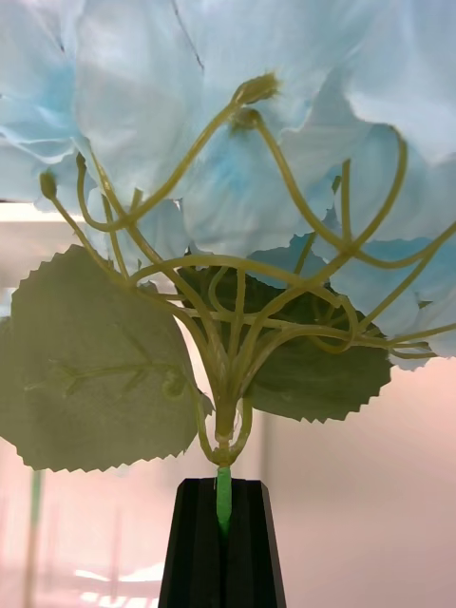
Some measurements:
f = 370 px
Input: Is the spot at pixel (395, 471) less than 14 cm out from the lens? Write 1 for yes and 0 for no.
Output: 0
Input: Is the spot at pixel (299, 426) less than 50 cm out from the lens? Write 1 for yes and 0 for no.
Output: 1
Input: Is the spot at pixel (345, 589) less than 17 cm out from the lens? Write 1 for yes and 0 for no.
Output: 0
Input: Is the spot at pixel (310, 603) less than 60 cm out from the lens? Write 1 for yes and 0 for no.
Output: 1
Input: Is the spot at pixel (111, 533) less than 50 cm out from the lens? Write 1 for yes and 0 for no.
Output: 1
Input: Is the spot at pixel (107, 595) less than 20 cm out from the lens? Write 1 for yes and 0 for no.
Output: 0
